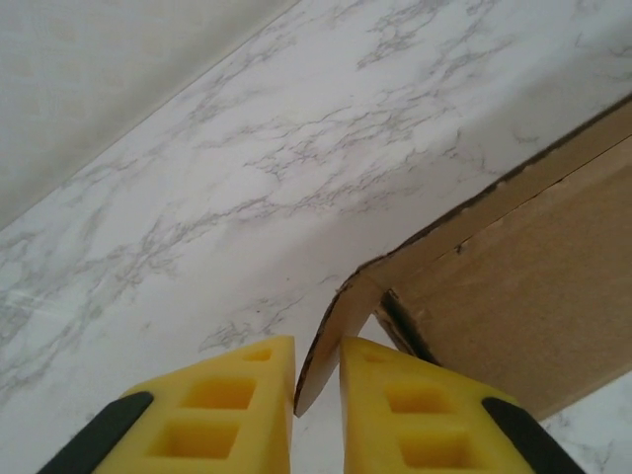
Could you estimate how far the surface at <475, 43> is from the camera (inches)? ~14.0 inches
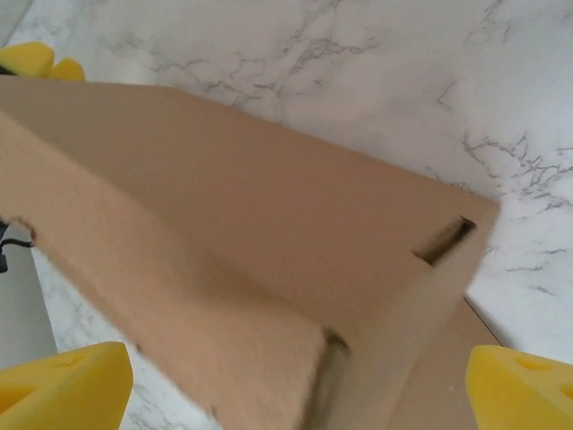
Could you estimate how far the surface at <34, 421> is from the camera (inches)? ~2.5 inches
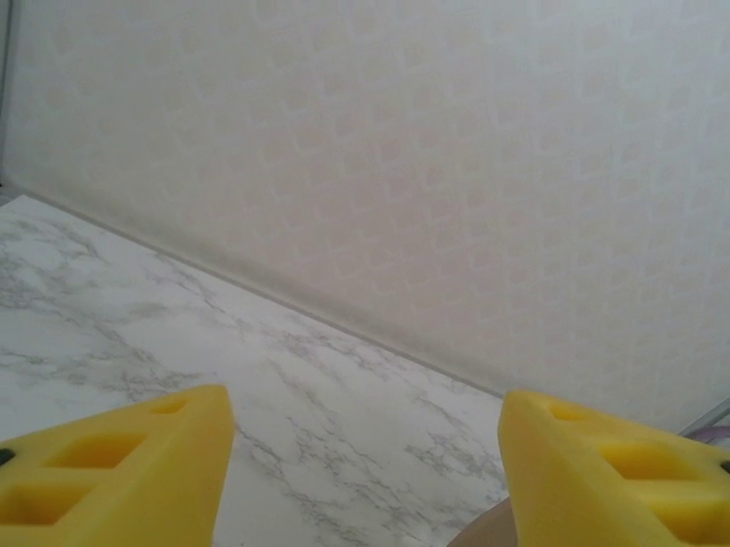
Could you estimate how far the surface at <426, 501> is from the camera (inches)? ~19.6 inches
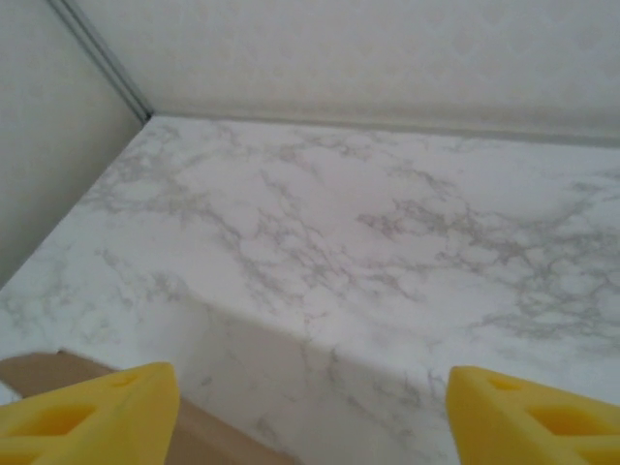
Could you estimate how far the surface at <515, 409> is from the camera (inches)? ~2.6 inches
